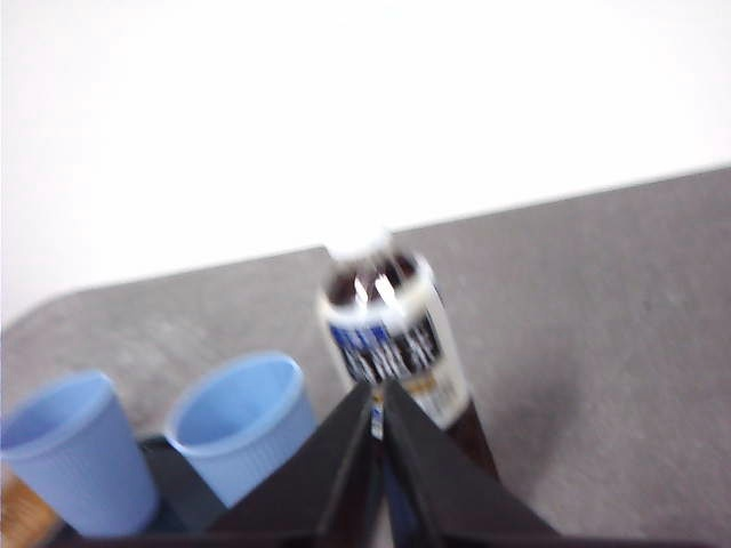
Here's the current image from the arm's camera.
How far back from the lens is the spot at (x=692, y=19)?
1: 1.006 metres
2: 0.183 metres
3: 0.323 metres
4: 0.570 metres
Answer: 4
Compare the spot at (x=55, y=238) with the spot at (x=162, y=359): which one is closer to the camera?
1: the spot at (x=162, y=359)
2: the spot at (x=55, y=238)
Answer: 1
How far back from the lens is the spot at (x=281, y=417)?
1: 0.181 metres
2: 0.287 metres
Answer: 2
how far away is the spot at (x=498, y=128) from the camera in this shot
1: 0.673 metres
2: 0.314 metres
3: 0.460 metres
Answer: 1
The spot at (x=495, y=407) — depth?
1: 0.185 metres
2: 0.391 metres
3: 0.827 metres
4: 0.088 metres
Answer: 2
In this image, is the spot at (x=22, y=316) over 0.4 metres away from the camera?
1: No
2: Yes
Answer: 2
